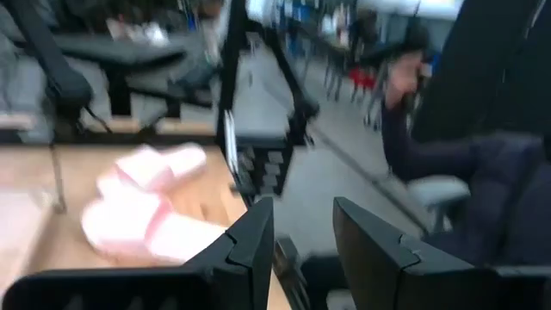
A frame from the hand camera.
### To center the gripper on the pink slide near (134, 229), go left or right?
Left.

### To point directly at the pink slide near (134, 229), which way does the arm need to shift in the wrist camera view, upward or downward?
Down.

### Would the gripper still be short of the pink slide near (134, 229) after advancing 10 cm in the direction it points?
Yep.

